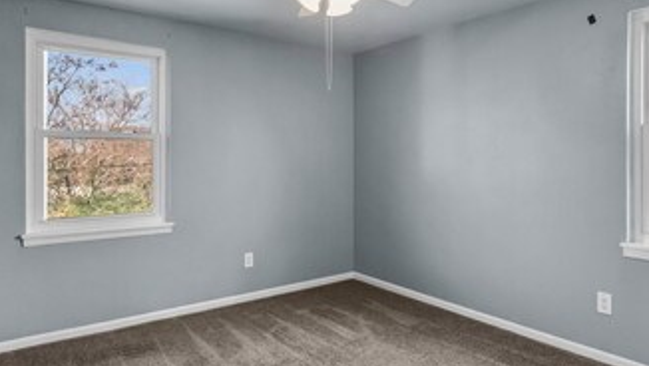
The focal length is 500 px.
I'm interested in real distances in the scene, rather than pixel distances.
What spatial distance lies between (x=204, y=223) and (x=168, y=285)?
0.54m

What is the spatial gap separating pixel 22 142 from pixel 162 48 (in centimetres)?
117

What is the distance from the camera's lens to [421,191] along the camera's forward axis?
4.33 m

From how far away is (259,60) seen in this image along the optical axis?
14.2 feet

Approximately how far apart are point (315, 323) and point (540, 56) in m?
2.48

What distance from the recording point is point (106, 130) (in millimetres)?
3656

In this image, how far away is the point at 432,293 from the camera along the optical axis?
425 cm

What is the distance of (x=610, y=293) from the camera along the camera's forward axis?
3.03 meters

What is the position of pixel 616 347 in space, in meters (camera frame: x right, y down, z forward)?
(1.74, 0.98, 3.01)

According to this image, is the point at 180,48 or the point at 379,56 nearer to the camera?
the point at 180,48

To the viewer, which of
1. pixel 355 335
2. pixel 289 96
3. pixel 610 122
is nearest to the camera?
pixel 610 122

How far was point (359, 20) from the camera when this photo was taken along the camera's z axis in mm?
3853

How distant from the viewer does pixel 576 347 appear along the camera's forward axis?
321cm

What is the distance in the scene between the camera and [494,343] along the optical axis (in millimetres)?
3380

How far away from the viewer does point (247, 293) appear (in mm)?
4337

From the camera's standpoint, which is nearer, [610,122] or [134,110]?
[610,122]

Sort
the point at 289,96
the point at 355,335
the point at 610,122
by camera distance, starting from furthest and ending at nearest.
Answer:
1. the point at 289,96
2. the point at 355,335
3. the point at 610,122

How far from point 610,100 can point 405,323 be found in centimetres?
207

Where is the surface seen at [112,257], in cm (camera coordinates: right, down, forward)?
(-152, 53, 366)

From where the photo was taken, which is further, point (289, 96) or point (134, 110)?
point (289, 96)

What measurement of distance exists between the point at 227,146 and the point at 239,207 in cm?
54

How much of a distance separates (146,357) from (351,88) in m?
3.05

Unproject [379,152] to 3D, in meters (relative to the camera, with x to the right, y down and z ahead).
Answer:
(0.52, -0.30, 4.74)
